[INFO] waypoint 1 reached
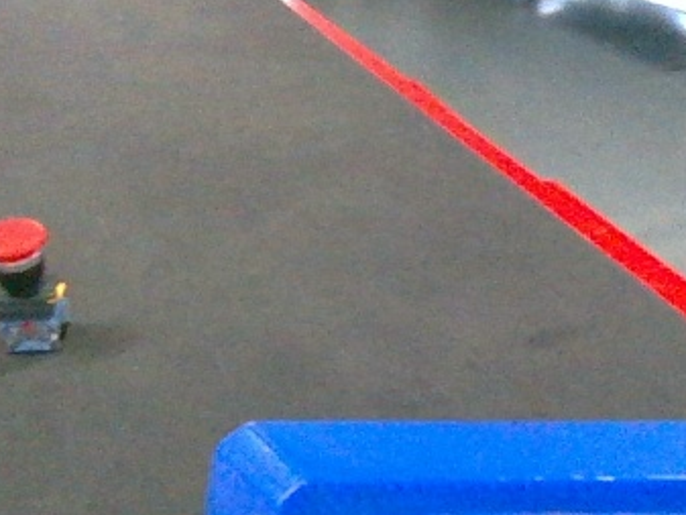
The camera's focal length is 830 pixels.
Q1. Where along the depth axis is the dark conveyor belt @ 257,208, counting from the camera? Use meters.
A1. 0.686 m

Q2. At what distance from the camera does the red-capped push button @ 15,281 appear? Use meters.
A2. 0.492 m

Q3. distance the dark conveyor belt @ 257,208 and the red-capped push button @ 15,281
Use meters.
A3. 0.234 m

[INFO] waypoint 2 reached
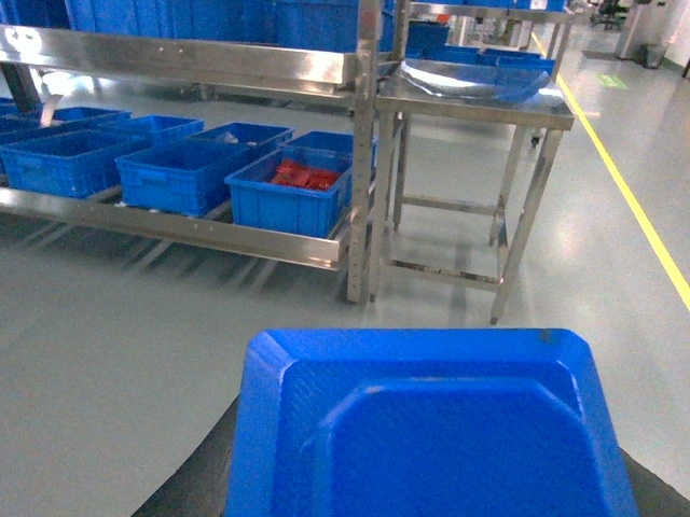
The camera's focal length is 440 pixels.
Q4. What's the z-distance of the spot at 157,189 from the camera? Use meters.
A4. 1.495 m

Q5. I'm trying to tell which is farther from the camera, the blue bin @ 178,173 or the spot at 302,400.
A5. The blue bin @ 178,173

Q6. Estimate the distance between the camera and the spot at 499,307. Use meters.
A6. 1.584 m

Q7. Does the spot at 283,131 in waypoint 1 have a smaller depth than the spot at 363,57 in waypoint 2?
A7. Yes

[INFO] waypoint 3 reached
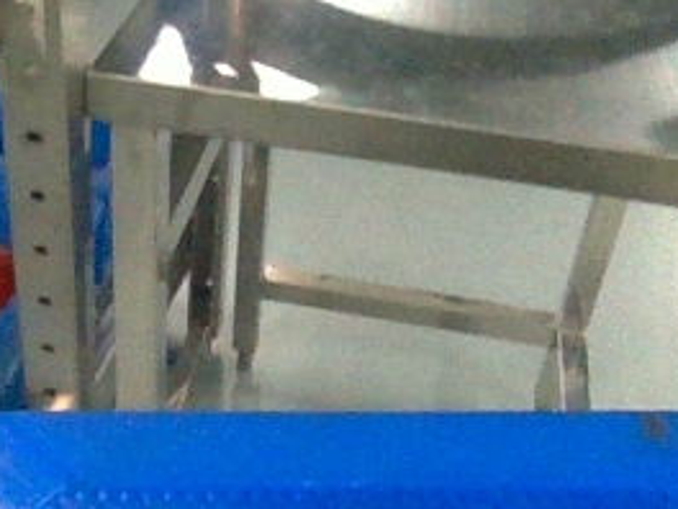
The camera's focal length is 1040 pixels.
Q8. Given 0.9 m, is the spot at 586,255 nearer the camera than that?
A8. No

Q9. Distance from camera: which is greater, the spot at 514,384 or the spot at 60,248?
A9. The spot at 514,384

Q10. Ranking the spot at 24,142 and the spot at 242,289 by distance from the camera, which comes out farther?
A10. The spot at 242,289

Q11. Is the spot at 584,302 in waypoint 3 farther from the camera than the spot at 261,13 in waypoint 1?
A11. Yes

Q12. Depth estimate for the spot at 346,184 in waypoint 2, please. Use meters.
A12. 1.526 m

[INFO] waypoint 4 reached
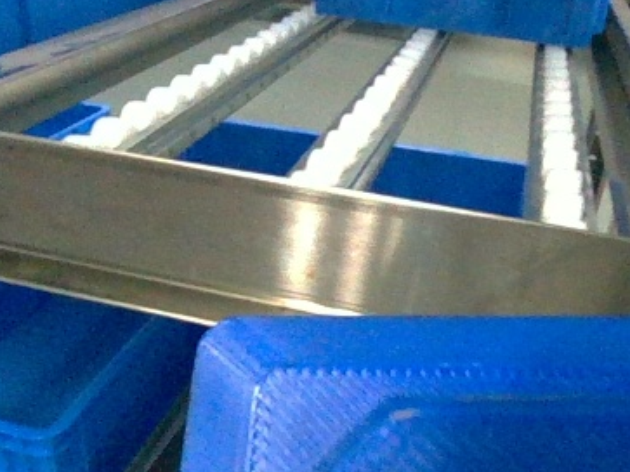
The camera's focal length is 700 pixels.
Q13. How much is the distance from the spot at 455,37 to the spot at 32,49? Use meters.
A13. 0.487 m

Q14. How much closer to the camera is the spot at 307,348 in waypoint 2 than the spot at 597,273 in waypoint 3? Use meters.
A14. 1.394 m

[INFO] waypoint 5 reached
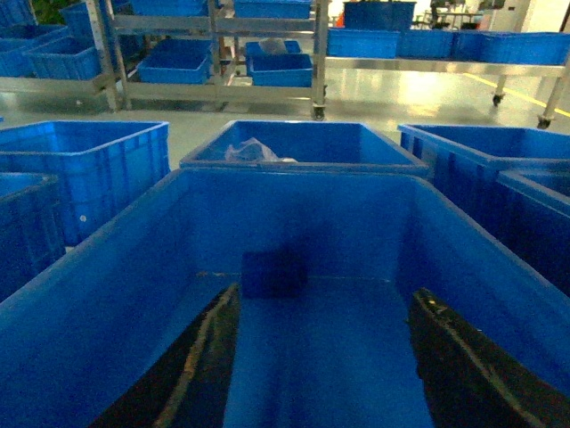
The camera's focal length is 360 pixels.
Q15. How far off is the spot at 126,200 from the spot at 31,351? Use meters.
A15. 0.540 m

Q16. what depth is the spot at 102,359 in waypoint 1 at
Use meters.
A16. 0.515 m

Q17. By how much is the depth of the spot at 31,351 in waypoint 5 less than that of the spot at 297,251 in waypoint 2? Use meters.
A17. 1.228 m

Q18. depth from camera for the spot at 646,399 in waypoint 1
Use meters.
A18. 0.478 m

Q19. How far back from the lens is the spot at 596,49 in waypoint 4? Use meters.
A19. 0.760 m

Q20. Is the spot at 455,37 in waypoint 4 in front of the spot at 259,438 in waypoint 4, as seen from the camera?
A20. No

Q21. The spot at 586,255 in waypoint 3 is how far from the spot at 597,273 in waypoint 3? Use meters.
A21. 0.030 m

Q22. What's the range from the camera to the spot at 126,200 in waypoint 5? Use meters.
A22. 0.693 m

